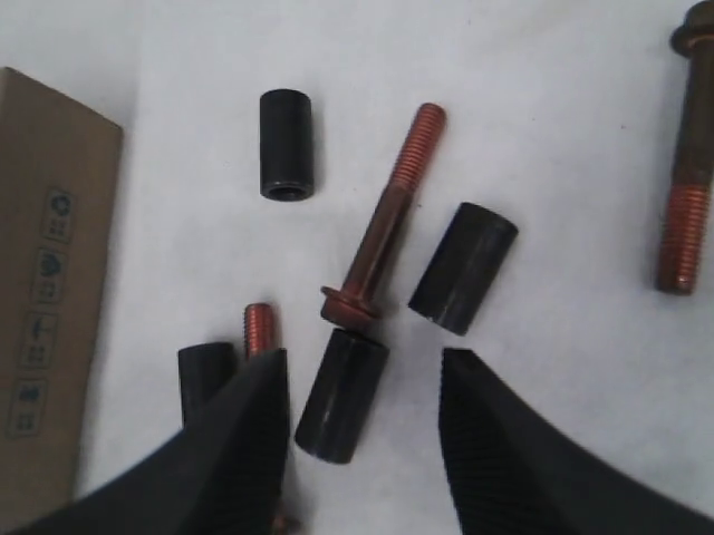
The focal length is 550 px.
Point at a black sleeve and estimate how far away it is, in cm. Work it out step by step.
Location: (340, 396)
Edges: (318, 459), (364, 335)
Size in pixels = √((364 - 318)² + (459 - 335)²) = 132 px
Actual size ≈ 3.5 cm
Depth = focal length · actual size / size in pixels = 550 · 3.5 / 132 = 14.6 cm
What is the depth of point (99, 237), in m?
0.208
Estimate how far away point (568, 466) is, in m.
0.073
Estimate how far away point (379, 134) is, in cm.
17.6
